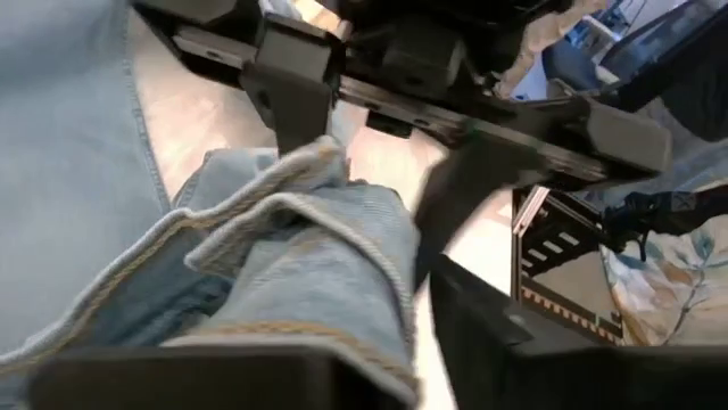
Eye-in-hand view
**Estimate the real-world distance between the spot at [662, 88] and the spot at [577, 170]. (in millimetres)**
567 mm

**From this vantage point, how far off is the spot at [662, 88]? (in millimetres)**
539 mm

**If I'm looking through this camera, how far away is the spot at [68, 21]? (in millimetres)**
463 mm

